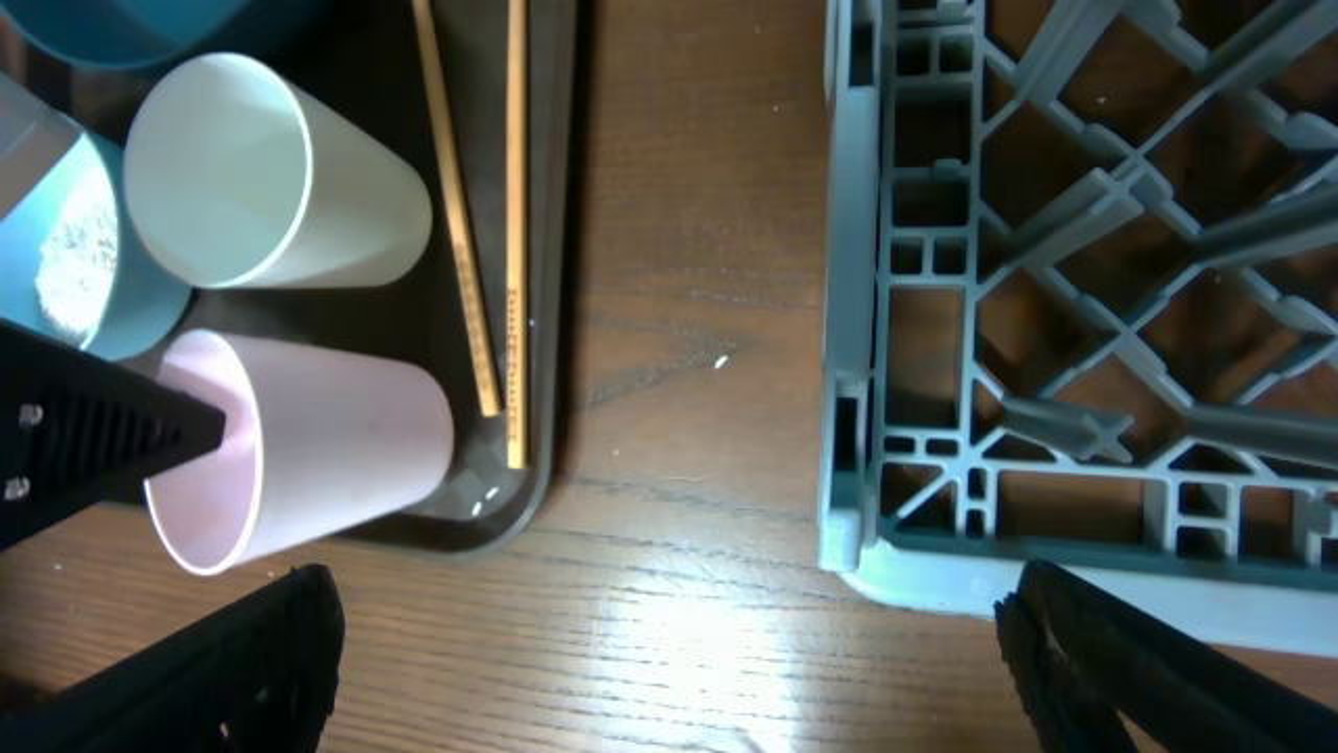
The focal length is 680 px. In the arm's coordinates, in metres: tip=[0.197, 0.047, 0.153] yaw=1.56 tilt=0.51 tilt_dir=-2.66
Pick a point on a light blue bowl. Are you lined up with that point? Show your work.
Light blue bowl: pixel (147, 302)
Where the gripper would land: (781, 472)
Error right in the picture: about -0.275 m
Error up in the picture: about 0.070 m
Picture right, in the arm's axes = (cos(yaw), sin(yaw)) = (cos(1.56), sin(1.56)) = (0.011, 1.000)
Picture up, in the arm's axes = (-sin(yaw), cos(yaw)) = (-1.000, 0.011)
Move = error right * picture right + error up * picture up = -0.275 * (0.011, 1.000) + 0.070 * (-1.000, 0.011) = (-0.073, -0.274) m
Goal = tip + move = (0.197, 0.047) + (-0.073, -0.274) = (0.124, -0.227) m
Length of the move = sqrt((-0.073)^2 + (-0.274)^2) = 0.284 m
Lined up (within 0.02 m)? 0.284 >= 0.02, so no
